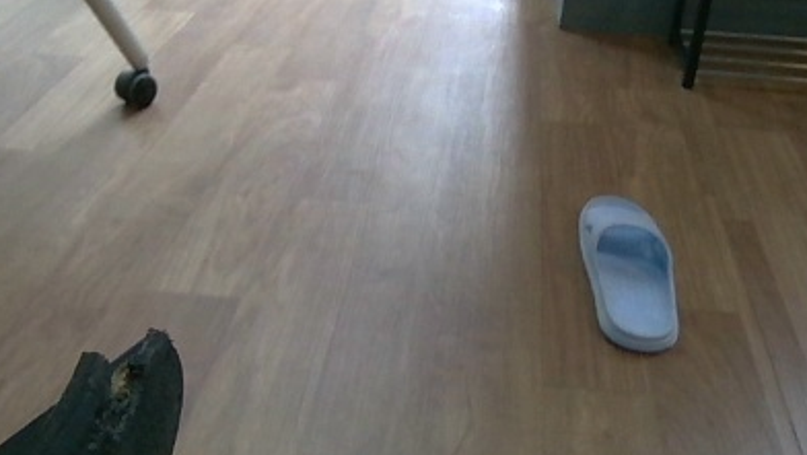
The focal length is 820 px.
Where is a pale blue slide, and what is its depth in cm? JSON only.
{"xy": [624, 248], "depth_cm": 93.1}
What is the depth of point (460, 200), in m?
1.040
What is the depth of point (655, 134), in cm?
120.5
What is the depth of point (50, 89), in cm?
129.2
